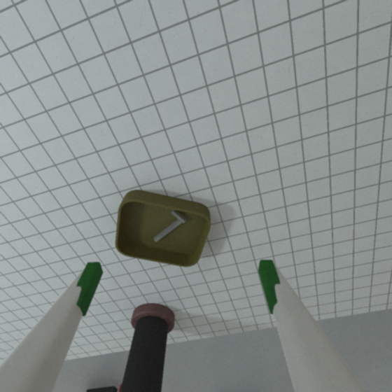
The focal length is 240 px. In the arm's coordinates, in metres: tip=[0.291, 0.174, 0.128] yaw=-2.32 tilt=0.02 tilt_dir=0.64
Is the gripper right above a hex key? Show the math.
Hex key: at (171, 226)
Spot straight below the gripper: (191, 138)
Gap right in the picture: about -0.034 m
Gap up in the picture: about -0.135 m
Picture right, in the arm's axes = (cos(yaw), sin(yaw)) = (cos(-2.32), sin(-2.32)) = (-0.681, -0.732)
Picture up, in the arm's axes = (-sin(yaw), cos(yaw)) = (0.732, -0.681)
Move = gap right * picture right + gap up * picture up = -0.034 * (-0.681, -0.732) + (-0.135) * (0.732, -0.681) = (-0.076, 0.117) m
Goal = tip + move = (0.291, 0.174) + (-0.076, 0.117) = (0.215, 0.291) m
Length of the move = sqrt((-0.076)^2 + 0.117^2) = 0.140 m
Lined up (within 0.02 m)? 0.140 >= 0.02, so no
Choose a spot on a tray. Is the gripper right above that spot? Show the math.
Tray: at (155, 221)
Spot straight below the gripper: (191, 138)
Gap right in the picture: about -0.061 m
Gap up in the picture: about -0.132 m
Picture right, in the arm's axes = (cos(yaw), sin(yaw)) = (cos(-2.32), sin(-2.32)) = (-0.681, -0.732)
Picture up, in the arm's axes = (-sin(yaw), cos(yaw)) = (0.732, -0.681)
Move = gap right * picture right + gap up * picture up = -0.061 * (-0.681, -0.732) + (-0.132) * (0.732, -0.681) = (-0.055, 0.135) m
Goal = tip + move = (0.291, 0.174) + (-0.055, 0.135) = (0.236, 0.309) m
Length of the move = sqrt((-0.055)^2 + 0.135^2) = 0.146 m
Lined up (within 0.02 m)? 0.146 >= 0.02, so no
